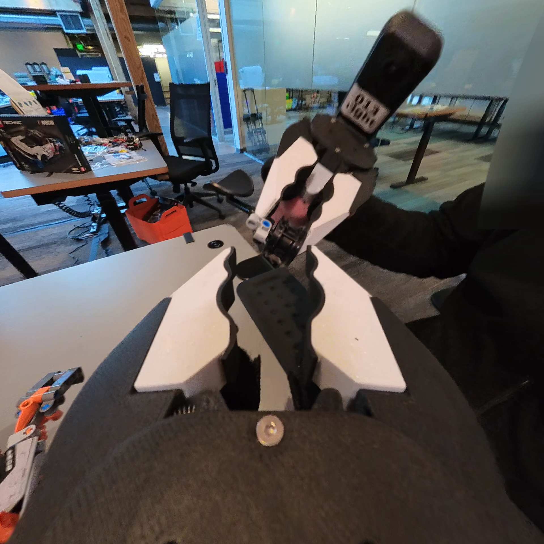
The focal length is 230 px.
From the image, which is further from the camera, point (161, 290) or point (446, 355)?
point (161, 290)

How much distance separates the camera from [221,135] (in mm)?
4616

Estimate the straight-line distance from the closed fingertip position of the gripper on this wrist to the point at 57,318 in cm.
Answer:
40.5

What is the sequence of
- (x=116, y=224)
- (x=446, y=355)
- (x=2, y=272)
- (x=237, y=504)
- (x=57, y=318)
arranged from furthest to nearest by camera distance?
(x=2, y=272), (x=116, y=224), (x=57, y=318), (x=446, y=355), (x=237, y=504)

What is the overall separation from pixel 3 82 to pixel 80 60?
5092 millimetres

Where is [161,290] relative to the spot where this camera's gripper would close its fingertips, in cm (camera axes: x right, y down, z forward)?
(-19.4, 4.8, 24.9)

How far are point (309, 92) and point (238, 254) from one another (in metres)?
2.548

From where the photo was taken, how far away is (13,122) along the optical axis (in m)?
1.137

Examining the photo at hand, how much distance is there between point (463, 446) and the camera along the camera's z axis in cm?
5.0

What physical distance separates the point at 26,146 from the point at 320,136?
5.736 feet

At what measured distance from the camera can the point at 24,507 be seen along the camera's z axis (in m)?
0.123

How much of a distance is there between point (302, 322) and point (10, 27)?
745.1 cm

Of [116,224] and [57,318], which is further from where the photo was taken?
[116,224]

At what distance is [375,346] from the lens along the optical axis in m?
0.072

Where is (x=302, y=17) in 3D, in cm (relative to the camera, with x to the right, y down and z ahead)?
(26.3, -220.3, 197.3)

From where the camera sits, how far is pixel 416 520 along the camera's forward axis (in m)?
0.038

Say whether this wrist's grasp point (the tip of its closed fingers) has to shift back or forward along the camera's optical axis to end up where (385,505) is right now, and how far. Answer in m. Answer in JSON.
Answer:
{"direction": "back", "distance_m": 0.112}

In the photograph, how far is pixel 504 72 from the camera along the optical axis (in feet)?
3.532

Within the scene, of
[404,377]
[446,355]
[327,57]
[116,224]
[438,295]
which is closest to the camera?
[404,377]

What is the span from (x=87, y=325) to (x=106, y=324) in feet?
0.099

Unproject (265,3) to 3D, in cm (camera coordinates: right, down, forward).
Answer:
(-6.2, -271.3, 230.6)

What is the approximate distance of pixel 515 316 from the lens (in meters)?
0.248

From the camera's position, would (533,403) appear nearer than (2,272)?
Yes

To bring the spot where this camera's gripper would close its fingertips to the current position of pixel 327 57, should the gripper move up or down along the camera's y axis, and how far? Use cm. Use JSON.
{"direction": "up", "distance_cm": 177.3}

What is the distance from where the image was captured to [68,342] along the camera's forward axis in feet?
1.067

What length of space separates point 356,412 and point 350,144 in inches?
8.96

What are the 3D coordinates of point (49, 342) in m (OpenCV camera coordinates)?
(-0.317, 0.101, 0.326)
